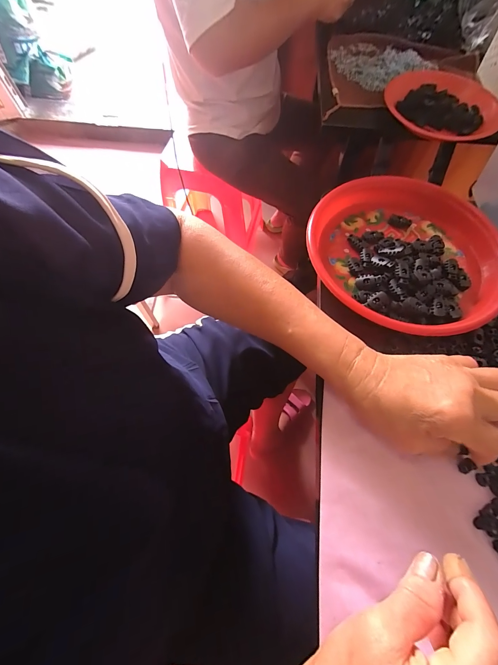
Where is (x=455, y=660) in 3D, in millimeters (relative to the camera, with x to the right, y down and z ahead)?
(107, 170, 142)

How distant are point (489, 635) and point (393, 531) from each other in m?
0.084

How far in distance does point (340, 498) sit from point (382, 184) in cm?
40.2

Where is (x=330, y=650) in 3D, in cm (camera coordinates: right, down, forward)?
(4.9, 19.2, 16.7)

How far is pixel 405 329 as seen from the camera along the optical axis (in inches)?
11.34

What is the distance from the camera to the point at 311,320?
0.250 m

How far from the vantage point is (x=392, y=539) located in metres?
0.227

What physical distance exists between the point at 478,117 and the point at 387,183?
0.277m

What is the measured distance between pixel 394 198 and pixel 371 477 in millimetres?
370

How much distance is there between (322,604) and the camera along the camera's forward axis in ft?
0.678

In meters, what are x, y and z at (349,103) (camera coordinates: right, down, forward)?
(0.189, -0.430, 0.521)

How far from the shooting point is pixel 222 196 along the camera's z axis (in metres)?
0.987

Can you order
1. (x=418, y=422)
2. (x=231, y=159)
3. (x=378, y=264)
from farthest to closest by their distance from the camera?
(x=231, y=159) → (x=378, y=264) → (x=418, y=422)

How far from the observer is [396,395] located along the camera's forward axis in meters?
0.216

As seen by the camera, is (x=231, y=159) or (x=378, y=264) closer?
(x=378, y=264)

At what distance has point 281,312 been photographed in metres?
0.252

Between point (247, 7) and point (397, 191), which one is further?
point (247, 7)

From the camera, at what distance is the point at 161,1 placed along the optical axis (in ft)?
1.995

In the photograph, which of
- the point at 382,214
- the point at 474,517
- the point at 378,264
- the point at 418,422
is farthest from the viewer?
the point at 382,214

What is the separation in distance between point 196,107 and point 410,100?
0.528 meters

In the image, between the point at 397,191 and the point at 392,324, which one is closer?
the point at 392,324

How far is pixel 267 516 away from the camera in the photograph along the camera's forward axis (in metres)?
0.420

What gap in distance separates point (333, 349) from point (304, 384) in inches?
31.58
